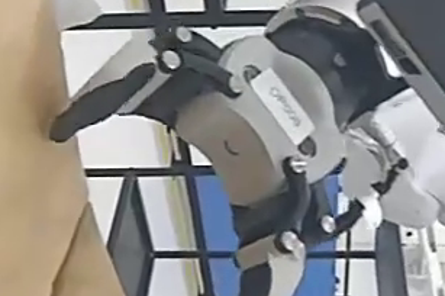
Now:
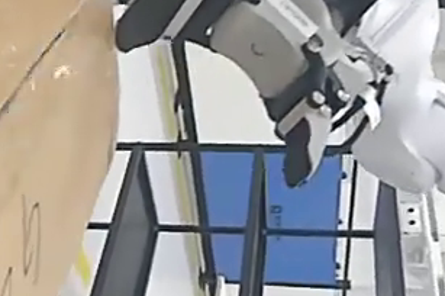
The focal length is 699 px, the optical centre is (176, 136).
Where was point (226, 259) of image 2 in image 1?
[225, 281]
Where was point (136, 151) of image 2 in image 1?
[128, 177]
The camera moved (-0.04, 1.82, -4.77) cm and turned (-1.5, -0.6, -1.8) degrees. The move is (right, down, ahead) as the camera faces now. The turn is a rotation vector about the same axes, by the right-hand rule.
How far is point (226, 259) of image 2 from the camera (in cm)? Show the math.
Same point in image 1: (225, 281)
Lens distortion: small
Corrected for the turn = (225, 281) rotated by (1.5, 0.6, 1.8) degrees = (228, 264)
Shift in y = 264 - 259 = 5 px, too small to triangulate
Depth ≈ 379.1 cm
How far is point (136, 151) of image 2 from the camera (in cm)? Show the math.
Same point in image 1: (128, 177)
Lens distortion: small
Corrected for the turn = (128, 177) rotated by (1.5, 0.6, 1.8) degrees = (134, 157)
Shift in y = 157 - 151 = 6 px, too small to triangulate
Depth ≈ 183.6 cm
